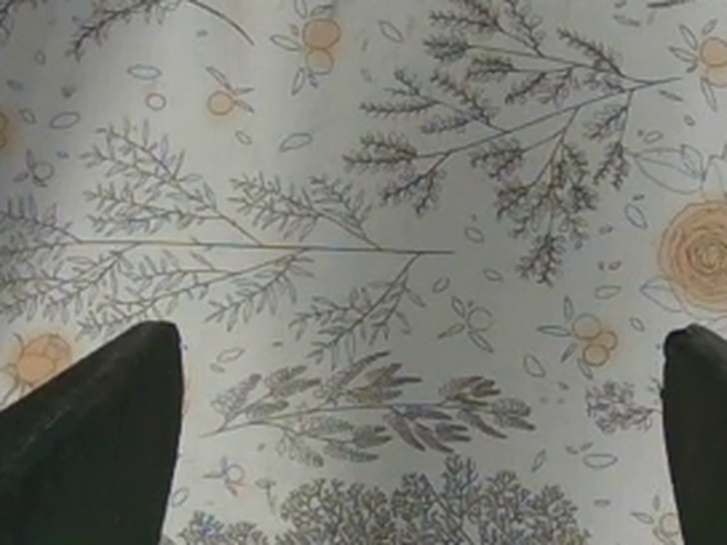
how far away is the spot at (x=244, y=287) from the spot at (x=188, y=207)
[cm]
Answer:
3.3 cm
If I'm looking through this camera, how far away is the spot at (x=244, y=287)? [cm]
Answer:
39.6 cm
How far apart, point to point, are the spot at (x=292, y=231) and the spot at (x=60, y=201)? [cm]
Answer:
8.0 cm
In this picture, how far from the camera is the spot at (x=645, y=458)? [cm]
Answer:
39.0 cm
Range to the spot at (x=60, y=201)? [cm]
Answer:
39.9 cm
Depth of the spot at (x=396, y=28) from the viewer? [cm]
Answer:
39.9 cm
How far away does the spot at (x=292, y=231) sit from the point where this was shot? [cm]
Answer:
39.7 cm
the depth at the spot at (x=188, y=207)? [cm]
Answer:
39.8 cm
